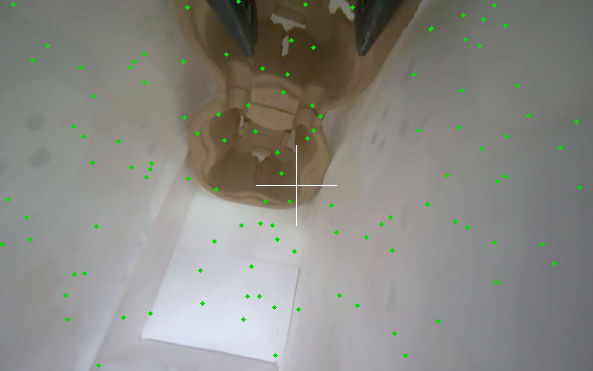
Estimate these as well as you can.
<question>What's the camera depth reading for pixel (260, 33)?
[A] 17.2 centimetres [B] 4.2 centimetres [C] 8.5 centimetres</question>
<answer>[A] 17.2 centimetres</answer>
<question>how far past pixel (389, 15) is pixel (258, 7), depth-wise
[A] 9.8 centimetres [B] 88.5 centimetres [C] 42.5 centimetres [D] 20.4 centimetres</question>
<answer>[A] 9.8 centimetres</answer>
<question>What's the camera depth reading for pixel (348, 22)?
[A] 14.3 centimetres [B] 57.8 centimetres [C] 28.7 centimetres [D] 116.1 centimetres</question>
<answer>[A] 14.3 centimetres</answer>
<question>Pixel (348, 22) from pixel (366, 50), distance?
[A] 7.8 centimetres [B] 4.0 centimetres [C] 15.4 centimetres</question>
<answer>[A] 7.8 centimetres</answer>
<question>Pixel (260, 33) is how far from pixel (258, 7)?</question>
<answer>1.6 centimetres</answer>
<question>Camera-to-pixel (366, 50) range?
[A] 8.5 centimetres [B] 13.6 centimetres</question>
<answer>[A] 8.5 centimetres</answer>
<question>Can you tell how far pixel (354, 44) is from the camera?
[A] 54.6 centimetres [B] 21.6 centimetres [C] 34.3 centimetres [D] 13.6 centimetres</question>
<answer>[D] 13.6 centimetres</answer>
